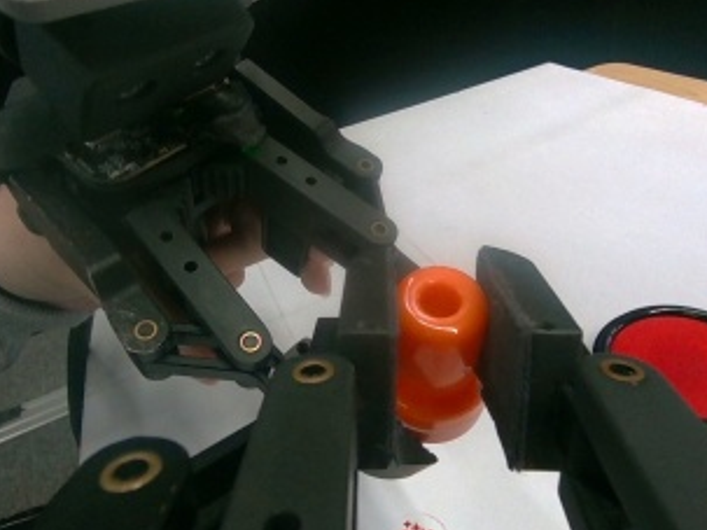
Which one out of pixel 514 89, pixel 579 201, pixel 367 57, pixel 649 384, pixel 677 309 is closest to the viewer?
pixel 649 384

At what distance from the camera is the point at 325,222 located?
140mm

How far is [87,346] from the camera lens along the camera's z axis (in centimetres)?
30.4

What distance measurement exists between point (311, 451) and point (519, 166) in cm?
36.1

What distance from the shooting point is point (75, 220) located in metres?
0.118

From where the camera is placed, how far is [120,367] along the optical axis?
0.920ft

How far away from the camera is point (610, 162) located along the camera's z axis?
0.355m

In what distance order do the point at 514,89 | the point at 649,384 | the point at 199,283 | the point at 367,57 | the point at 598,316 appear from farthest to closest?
1. the point at 367,57
2. the point at 514,89
3. the point at 598,316
4. the point at 199,283
5. the point at 649,384

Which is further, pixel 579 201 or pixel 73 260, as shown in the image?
pixel 579 201

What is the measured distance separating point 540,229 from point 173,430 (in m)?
0.231

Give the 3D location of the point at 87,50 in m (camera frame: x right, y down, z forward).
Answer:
(-0.047, -0.038, 0.093)

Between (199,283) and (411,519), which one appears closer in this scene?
(199,283)

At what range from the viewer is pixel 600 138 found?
1.274 feet

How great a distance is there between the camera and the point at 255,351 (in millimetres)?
112

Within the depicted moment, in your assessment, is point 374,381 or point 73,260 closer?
point 374,381

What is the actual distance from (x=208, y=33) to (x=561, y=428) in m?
0.097

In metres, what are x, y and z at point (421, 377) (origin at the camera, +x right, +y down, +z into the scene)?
(0.012, 0.020, 0.090)

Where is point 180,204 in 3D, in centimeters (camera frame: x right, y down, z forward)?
(-4.3, -1.5, 13.1)

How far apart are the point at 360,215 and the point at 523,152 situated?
0.300 meters

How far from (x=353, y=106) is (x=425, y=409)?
0.624 metres

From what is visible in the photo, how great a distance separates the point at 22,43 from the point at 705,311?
0.817 feet

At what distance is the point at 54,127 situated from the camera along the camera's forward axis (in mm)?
124

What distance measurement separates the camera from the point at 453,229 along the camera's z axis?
1.066 ft
